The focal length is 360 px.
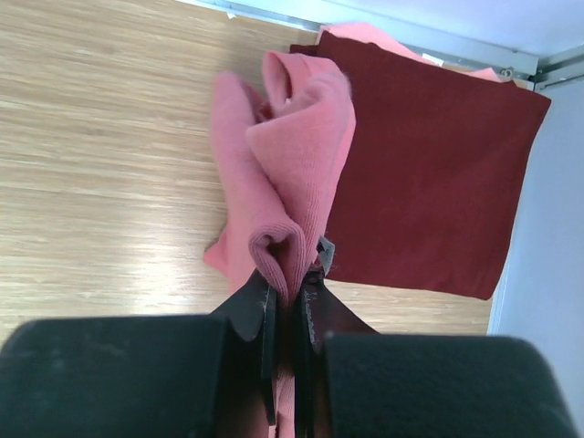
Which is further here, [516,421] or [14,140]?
[14,140]

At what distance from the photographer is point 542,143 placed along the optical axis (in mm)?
432

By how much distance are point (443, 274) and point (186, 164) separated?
0.270m

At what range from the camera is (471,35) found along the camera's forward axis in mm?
383

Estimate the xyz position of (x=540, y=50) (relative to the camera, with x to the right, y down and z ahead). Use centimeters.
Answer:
(28.0, -19.0, 40.1)

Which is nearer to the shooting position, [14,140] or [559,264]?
[14,140]

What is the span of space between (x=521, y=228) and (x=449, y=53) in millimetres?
230

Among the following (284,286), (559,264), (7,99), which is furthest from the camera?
(559,264)

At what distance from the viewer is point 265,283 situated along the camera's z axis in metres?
0.107

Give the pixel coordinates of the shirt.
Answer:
(287, 173)

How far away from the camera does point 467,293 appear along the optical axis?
1.208ft

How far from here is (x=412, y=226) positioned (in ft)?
1.128

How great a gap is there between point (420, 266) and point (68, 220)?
323mm

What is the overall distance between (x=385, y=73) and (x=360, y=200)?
0.379 feet

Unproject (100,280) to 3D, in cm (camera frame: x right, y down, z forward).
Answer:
(-17.0, 5.5, 31.3)

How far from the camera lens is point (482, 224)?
361 millimetres

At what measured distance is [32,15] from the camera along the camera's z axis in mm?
279

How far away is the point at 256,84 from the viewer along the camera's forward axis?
32.8cm
